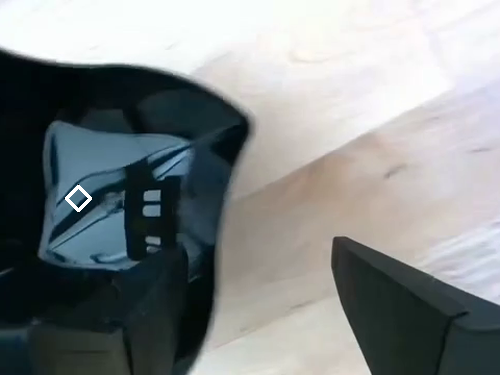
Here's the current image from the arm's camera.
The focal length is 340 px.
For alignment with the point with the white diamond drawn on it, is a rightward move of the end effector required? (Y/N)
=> N.
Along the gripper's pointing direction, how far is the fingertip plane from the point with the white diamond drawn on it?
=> About 1.3 cm.
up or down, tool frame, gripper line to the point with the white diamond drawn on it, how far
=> 1.3 cm up.
